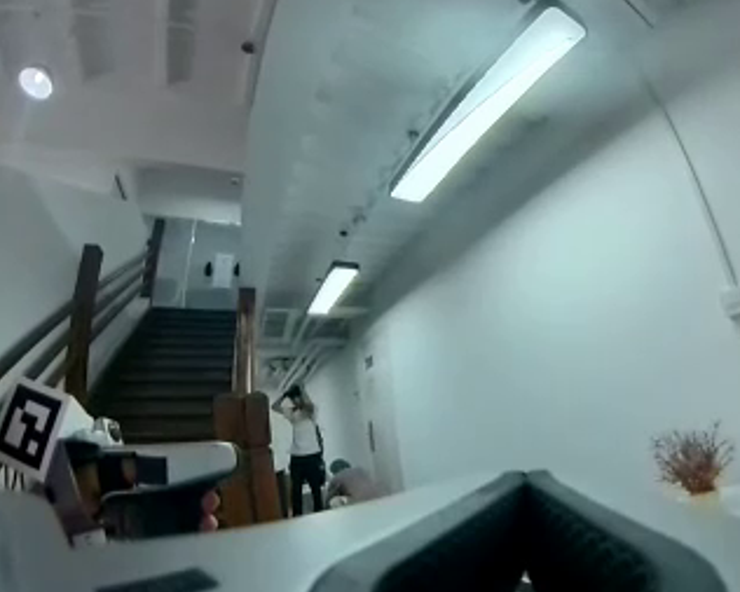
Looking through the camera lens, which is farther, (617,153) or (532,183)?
(532,183)

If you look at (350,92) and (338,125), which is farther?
(338,125)

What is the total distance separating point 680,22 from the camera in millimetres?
836

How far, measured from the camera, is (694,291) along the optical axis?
0.837 m

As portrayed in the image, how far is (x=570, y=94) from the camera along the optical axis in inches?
56.81

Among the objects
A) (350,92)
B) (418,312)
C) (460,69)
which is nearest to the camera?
(460,69)

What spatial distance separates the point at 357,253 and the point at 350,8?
7.690 ft

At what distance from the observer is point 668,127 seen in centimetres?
93.0

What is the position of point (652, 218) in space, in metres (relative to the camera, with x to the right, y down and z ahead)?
(1.021, -0.308, 1.008)

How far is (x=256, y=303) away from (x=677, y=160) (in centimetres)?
336.8

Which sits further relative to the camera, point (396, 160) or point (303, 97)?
point (396, 160)

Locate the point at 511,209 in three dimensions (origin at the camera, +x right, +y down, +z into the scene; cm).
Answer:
(76.8, -50.2, 185.0)

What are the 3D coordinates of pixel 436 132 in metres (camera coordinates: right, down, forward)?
(0.234, -0.670, 1.367)

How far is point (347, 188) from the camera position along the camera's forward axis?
94.10 inches

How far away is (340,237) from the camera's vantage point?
9.968 ft

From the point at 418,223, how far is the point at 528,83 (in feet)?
5.848

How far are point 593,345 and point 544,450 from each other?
24.62 inches

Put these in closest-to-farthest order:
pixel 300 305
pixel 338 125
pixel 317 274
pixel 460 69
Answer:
pixel 460 69 < pixel 338 125 < pixel 317 274 < pixel 300 305

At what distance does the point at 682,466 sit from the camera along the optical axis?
2.000ft

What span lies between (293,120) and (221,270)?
21.512ft

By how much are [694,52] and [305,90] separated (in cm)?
158.0

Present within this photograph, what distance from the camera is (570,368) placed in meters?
1.377

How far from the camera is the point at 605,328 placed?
47.52 inches
